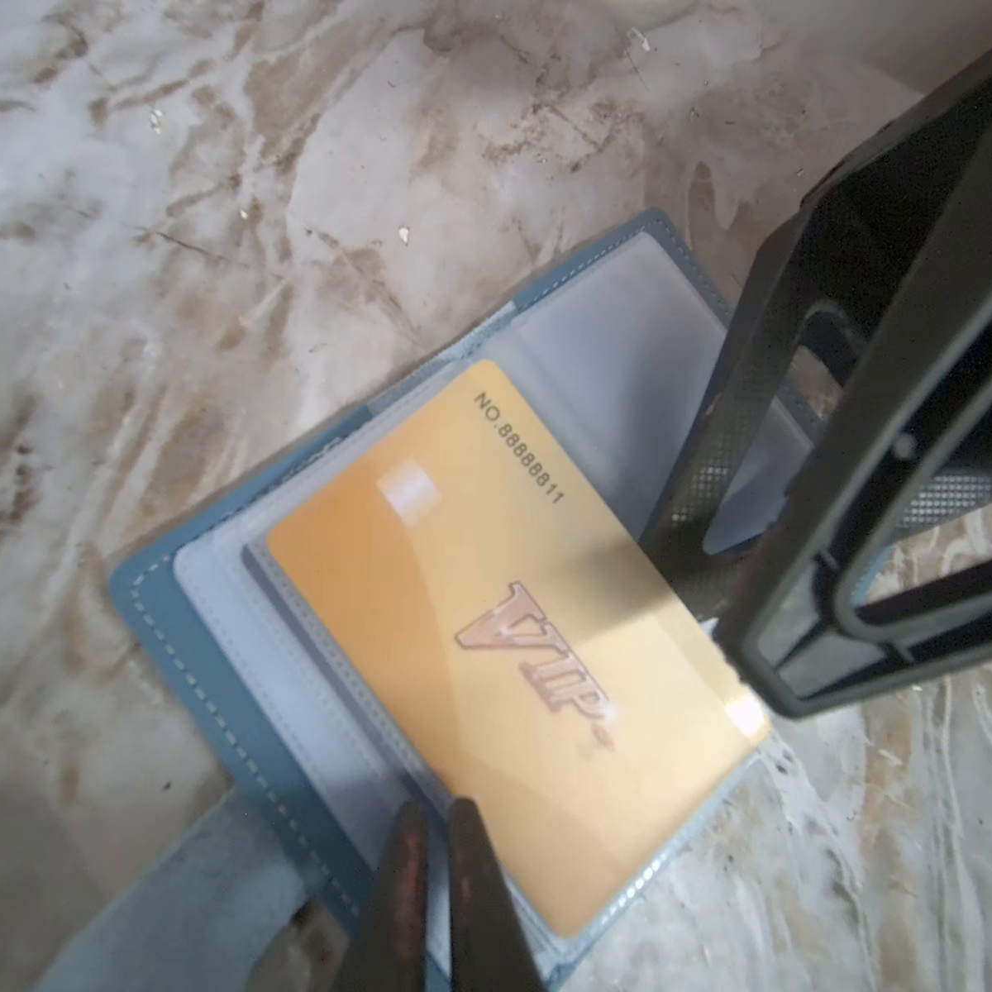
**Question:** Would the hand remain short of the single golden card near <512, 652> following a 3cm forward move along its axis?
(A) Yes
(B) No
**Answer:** B

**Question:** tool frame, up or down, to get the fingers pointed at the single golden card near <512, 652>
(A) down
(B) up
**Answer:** B

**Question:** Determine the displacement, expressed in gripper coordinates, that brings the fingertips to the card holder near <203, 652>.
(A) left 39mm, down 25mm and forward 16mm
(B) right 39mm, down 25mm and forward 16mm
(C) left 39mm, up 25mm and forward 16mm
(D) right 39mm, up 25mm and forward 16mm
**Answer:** C

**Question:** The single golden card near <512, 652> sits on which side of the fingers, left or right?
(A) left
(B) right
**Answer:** B

